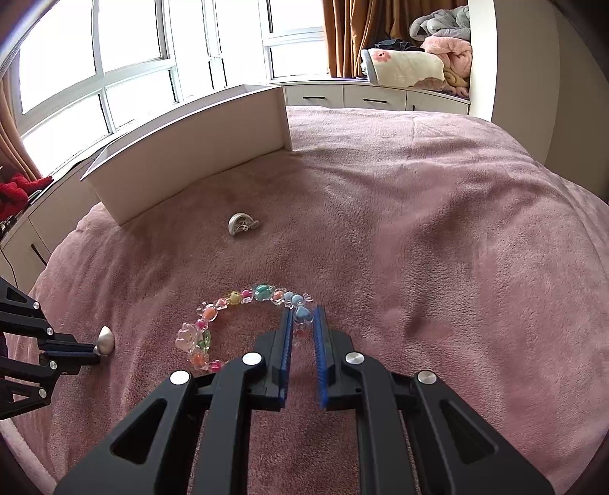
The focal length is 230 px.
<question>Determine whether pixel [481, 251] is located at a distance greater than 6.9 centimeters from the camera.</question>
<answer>yep</answer>
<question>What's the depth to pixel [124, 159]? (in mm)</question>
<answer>about 207 millimeters</answer>
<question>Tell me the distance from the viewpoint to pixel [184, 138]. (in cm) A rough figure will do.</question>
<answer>about 24 centimeters</answer>
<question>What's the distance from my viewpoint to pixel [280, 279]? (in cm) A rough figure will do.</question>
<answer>about 17 centimeters</answer>
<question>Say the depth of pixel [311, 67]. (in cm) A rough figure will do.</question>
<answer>about 151 centimeters</answer>
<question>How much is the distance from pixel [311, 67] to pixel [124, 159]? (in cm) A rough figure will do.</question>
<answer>about 196 centimeters</answer>
